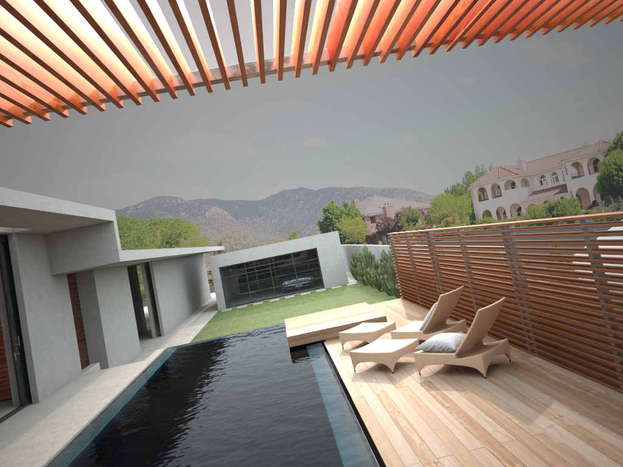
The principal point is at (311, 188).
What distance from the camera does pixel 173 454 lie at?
6.00m

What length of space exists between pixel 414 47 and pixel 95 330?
44.4 feet

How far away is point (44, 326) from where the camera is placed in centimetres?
1100

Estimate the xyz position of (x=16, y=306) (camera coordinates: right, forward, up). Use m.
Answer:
(-5.74, 10.45, -2.30)

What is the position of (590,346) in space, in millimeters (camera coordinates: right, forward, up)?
(2931, 5650, -1660)

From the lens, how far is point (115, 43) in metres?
2.44

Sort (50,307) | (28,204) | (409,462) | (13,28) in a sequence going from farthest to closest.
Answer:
(50,307)
(28,204)
(409,462)
(13,28)

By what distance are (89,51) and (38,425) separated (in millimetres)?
8165

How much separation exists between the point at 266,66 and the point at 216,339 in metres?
11.4

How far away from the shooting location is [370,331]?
9.23 m

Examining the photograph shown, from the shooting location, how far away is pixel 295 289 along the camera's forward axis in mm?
27809

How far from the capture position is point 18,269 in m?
10.4

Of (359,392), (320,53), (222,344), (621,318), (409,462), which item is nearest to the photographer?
(320,53)

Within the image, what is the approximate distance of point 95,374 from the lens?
11949 mm

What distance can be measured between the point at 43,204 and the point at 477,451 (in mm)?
7077

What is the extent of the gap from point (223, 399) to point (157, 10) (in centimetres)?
672

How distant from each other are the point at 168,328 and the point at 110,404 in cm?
1367

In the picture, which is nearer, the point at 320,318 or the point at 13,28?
the point at 13,28

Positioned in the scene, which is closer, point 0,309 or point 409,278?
point 0,309

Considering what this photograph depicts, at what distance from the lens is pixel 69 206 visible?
9.48 m

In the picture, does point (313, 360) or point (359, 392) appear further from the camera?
point (313, 360)

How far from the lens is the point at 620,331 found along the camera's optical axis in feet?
16.6

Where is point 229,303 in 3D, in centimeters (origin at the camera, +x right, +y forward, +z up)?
(-422, 2750, -587)
